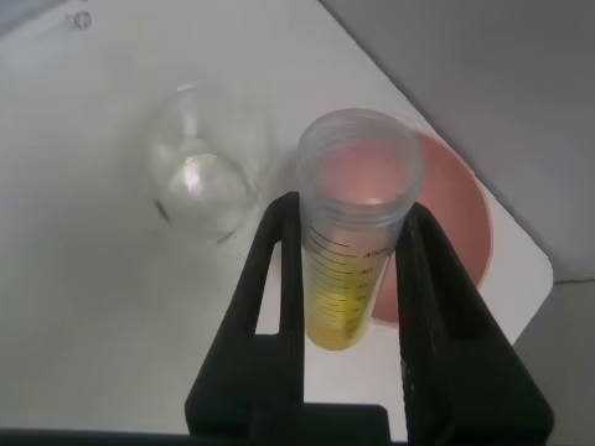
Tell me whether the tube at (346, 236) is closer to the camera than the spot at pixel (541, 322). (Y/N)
Y

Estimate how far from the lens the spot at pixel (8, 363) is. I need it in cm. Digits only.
28

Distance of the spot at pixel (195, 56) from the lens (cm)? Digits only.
36

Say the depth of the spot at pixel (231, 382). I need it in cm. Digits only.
7

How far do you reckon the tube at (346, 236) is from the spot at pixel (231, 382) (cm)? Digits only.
5

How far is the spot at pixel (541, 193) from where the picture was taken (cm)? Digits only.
36

